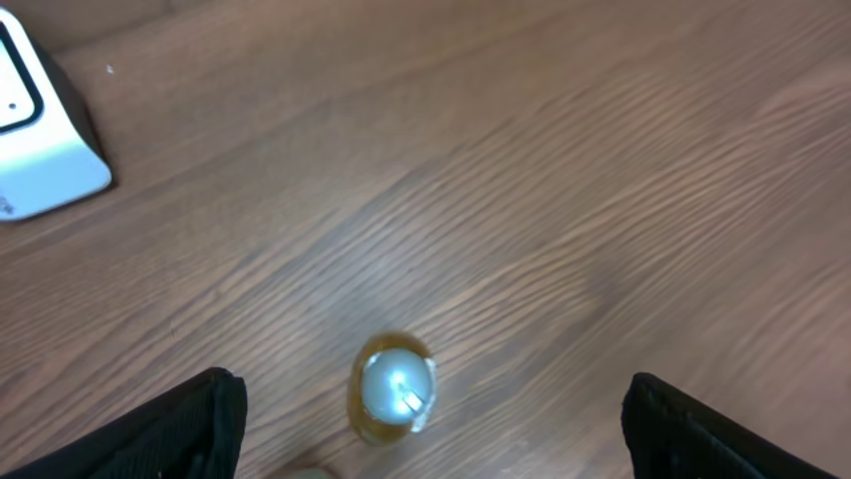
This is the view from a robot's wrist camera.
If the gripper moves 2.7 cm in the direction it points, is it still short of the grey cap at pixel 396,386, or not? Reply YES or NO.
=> YES
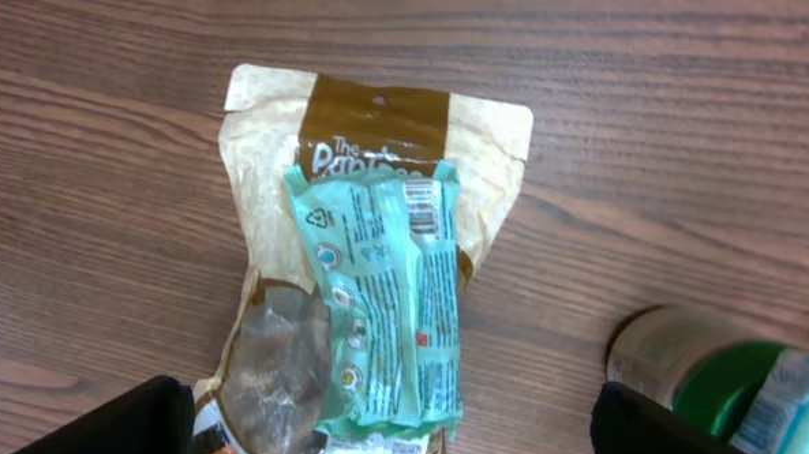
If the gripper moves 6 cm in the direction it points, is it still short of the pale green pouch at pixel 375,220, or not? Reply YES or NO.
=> YES
